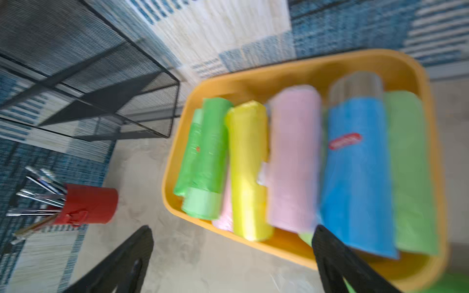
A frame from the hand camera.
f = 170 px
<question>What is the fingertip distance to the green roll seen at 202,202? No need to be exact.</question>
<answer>Roughly 11 cm</answer>
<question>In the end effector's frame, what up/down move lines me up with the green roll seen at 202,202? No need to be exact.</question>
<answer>Down: 6 cm</answer>
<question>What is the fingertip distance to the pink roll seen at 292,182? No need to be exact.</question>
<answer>Roughly 8 cm</answer>
